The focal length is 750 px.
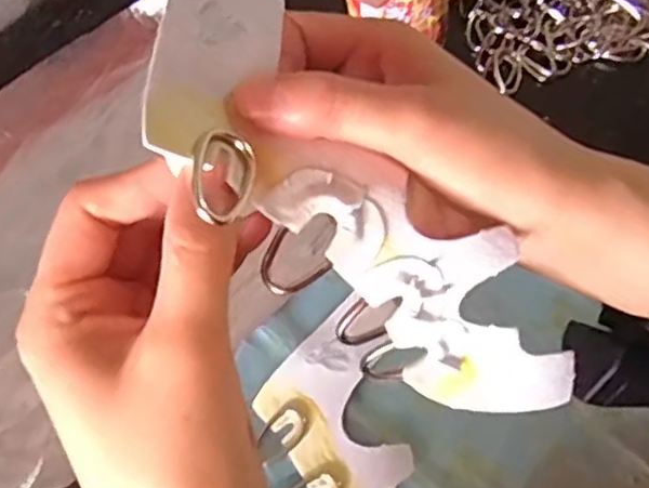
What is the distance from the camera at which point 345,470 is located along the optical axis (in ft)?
1.284

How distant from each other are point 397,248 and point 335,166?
3.2 centimetres

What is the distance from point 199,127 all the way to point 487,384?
0.452 ft

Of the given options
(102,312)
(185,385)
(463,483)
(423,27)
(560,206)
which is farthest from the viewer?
(423,27)

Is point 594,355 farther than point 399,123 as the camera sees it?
Yes

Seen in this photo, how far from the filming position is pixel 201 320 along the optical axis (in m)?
0.203

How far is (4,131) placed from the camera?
492 mm

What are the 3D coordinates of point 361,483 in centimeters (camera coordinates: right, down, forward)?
(1.9, 12.1, 38.8)

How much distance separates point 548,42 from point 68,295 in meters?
0.392

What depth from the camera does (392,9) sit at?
0.444m

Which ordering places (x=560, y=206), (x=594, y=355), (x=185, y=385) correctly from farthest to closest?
(x=594, y=355), (x=560, y=206), (x=185, y=385)

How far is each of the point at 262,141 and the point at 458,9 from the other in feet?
1.123

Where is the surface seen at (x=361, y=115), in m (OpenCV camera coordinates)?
(0.011, -0.038, 0.220)

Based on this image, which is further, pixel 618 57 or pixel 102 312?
pixel 618 57

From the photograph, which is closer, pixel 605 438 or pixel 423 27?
pixel 605 438

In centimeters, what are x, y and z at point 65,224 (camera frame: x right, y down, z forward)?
(-7.5, -0.6, 21.7)

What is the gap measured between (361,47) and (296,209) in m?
0.066

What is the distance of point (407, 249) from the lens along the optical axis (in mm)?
230

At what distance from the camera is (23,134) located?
0.496 metres

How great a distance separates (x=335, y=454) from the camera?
1.296ft

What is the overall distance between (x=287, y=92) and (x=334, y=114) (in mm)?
16

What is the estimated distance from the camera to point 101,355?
0.694ft

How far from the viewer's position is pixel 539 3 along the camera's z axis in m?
0.506
